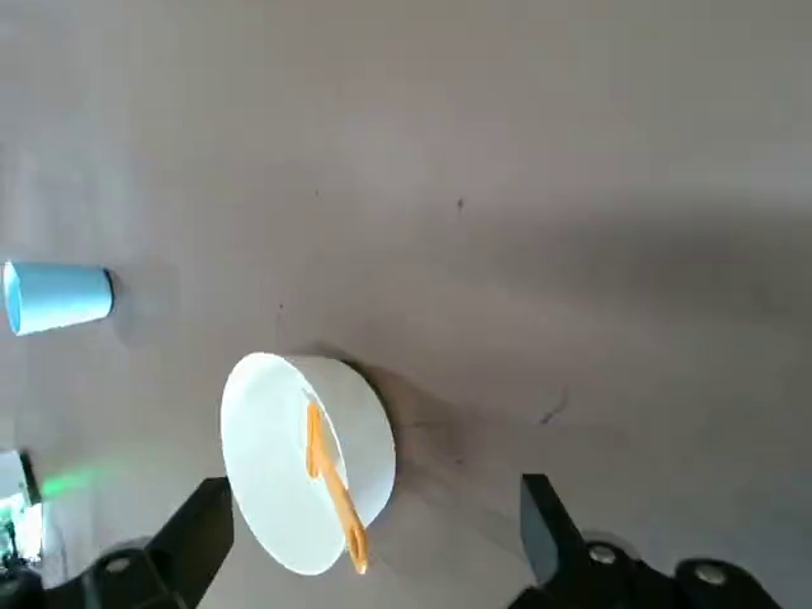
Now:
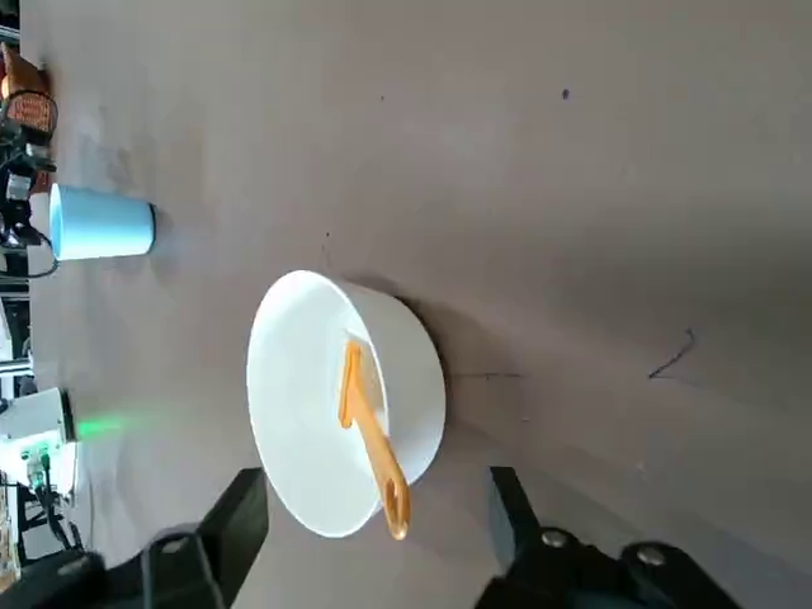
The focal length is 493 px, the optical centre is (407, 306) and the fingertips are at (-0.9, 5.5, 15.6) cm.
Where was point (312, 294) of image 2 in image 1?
[271, 372]
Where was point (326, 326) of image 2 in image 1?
[287, 395]
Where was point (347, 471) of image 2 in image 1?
[317, 517]
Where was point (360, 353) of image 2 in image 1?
[319, 415]
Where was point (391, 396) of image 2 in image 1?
[347, 455]
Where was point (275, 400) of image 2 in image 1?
[249, 458]
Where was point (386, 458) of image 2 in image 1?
[347, 506]
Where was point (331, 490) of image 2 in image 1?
[304, 534]
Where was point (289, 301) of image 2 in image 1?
[252, 378]
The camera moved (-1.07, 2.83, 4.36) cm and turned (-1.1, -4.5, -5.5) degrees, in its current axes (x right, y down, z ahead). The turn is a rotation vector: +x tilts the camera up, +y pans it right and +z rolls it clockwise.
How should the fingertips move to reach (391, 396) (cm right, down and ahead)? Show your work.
Same point in image 1: (347, 455)
Lens distortion: small
With the camera's turn undone = (347, 455) rotated by (1.1, 4.5, 5.5) degrees = (373, 439)
Shift in y = 439 - 396 = 43 px
Pixels from centre = 439 - 306 = 133 px
Depth = (focal length * move down - pixels from centre * move ahead) / shift = (493 * 2.83 - 133 * 4.36) / 43 = (1395.19 - 579.88) / 43 = 815.31 / 43 = 19.0 cm
Right of the camera = (x - centre x) * depth / focal length = (391 - 407) * 19.0 / 493 = -0.6 cm
Down from the camera = (y - centre y) * depth / focal length = (396 - 306) * 19.0 / 493 = 3.5 cm
From the fingertips = (right, down, depth) - fingertips = (-0.6, 3.5, 19.0) - (-0.9, 5.5, 15.6) = (0.3, -2.0, 3.4) cm
Would the fingertips close on that exact spot? no
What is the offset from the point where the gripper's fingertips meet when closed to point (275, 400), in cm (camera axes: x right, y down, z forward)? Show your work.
Same point in image 1: (249, 458)
Lens distortion: small
With the camera's turn undone = (249, 458) rotated by (1.1, 4.5, 5.5) degrees = (279, 431)
Shift in y = 431 - 400 = 31 px
Pixels from centre = 431 - 306 = 125 px
Depth = (focal length * move down - pixels from centre * move ahead) / shift = (493 * 2.83 - 125 * 4.36) / 31 = (1395.19 - 545) / 31 = 850.19 / 31 = 27.4 cm
Right of the camera = (x - centre x) * depth / focal length = (275 - 407) * 27.4 / 493 = -7.3 cm
Down from the camera = (y - centre y) * depth / focal length = (400 - 306) * 27.4 / 493 = 5.2 cm
From the fingertips = (right, down, depth) - fingertips = (-7.3, 5.2, 27.4) - (-0.9, 5.5, 15.6) = (-6.4, -0.3, 11.8) cm
Would the fingertips close on that exact spot? no
